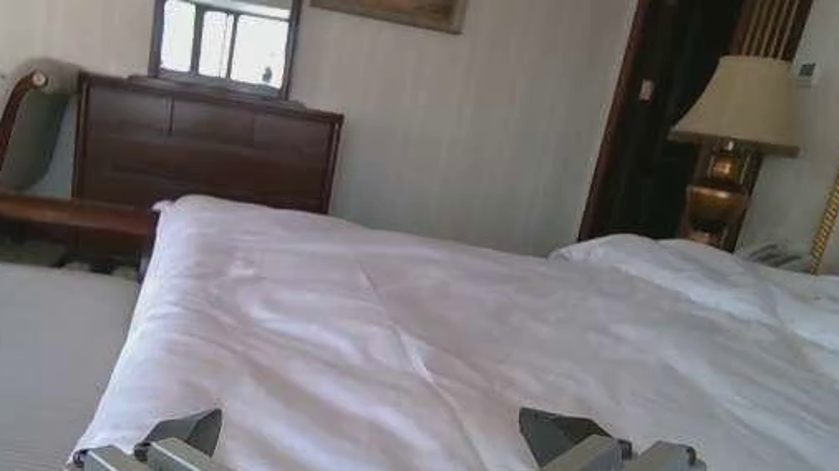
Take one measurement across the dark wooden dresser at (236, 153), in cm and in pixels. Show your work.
Real size ~ 113.3 cm
Edges: (77, 134), (334, 166)
Size in pixels = sqrt((334 - 77)**2 + (166 - 134)**2) = 259 px
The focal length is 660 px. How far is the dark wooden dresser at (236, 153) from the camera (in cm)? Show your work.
Depth = focal length * real size / size in pixels = 660 * 113.3 / 259 = 288.7 cm
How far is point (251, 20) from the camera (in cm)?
321.0
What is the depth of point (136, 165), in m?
2.883
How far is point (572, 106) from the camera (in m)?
3.613
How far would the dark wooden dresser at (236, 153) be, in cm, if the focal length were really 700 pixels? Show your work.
Depth = focal length * real size / size in pixels = 700 * 113.3 / 259 = 306.2 cm
